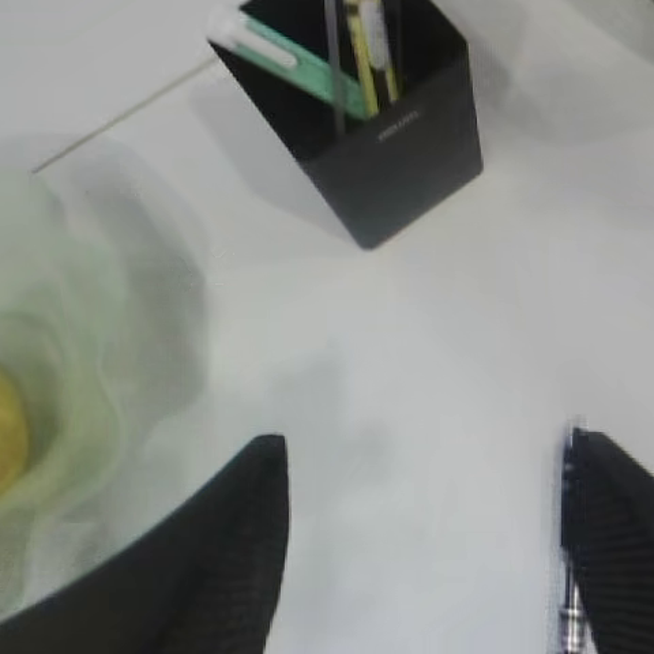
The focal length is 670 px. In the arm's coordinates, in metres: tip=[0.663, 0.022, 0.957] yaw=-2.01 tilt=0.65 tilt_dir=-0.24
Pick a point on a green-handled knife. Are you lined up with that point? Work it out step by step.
Green-handled knife: pixel (307, 66)
Where the gripper would land if lowered vertically: (482, 485)
Offset right in the image ≈ -0.064 m
Offset up in the image ≈ 0.165 m
Image right, in the arm's axes = (cos(yaw), sin(yaw)) = (cos(-2.01), sin(-2.01)) = (-0.425, -0.905)
Image up, in the arm's axes = (-sin(yaw), cos(yaw)) = (0.905, -0.425)
Move = offset right * image right + offset up * image up = -0.064 * (-0.425, -0.905) + 0.165 * (0.905, -0.425) = (0.177, -0.012) m
New position = tip + move = (0.663, 0.022) + (0.177, -0.012) = (0.840, 0.010) m
Distance to move = sqrt(0.177^2 + (-0.012)^2) = 0.177 m
Lined up (within 0.02 m)? 0.177 >= 0.02, so no
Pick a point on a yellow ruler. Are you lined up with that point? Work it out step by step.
Yellow ruler: pixel (369, 56)
Where the gripper would land if lowered vertically: (482, 485)
Offset right in the image ≈ -0.039 m
Offset up in the image ≈ 0.171 m
Image right, in the arm's axes = (cos(yaw), sin(yaw)) = (cos(-2.01), sin(-2.01)) = (-0.425, -0.905)
Image up, in the arm's axes = (-sin(yaw), cos(yaw)) = (0.905, -0.425)
Move = offset right * image right + offset up * image up = -0.039 * (-0.425, -0.905) + 0.171 * (0.905, -0.425) = (0.171, -0.037) m
New position = tip + move = (0.663, 0.022) + (0.171, -0.037) = (0.834, -0.015) m
Distance to move = sqrt(0.171^2 + (-0.037)^2) = 0.175 m
Lined up (within 0.02 m)? 0.175 >= 0.02, so no
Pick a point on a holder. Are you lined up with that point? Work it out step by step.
Holder: pixel (388, 136)
Where the gripper would land if lowered vertically: (482, 485)
Offset right in the image ≈ -0.028 m
Offset up in the image ≈ 0.126 m
Image right, in the arm's axes = (cos(yaw), sin(yaw)) = (cos(-2.01), sin(-2.01)) = (-0.425, -0.905)
Image up, in the arm's axes = (-sin(yaw), cos(yaw)) = (0.905, -0.425)
Move = offset right * image right + offset up * image up = -0.028 * (-0.425, -0.905) + 0.126 * (0.905, -0.425) = (0.126, -0.028) m
New position = tip + move = (0.663, 0.022) + (0.126, -0.028) = (0.789, -0.006) m
Distance to move = sqrt(0.126^2 + (-0.028)^2) = 0.129 m
Lined up (within 0.02 m)? 0.129 >= 0.02, so no
